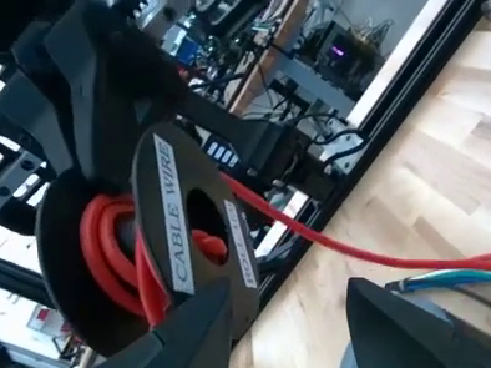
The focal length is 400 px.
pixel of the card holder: Not found.
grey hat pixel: Can't see any grey hat.
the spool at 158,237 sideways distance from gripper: 3.5 cm to the left.
